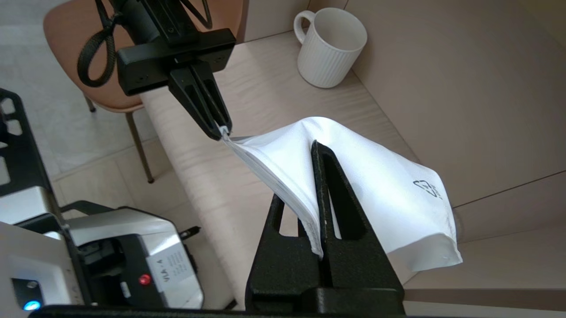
The distance separating pixel (x=255, y=221) and the white ribbed mug seen at (x=330, y=48) is roughly 0.28 m.
Pixel (x=471, y=227) sits 0.41 m from the camera.
In camera coordinates, the white ribbed mug seen at (x=330, y=48) has a depth of 0.43 m.
Relative to the camera, pixel (x=55, y=180) sits at a depth of 1.17 m.
The distance separating pixel (x=215, y=276) and pixel (x=55, y=180) is roughly 0.78 m.
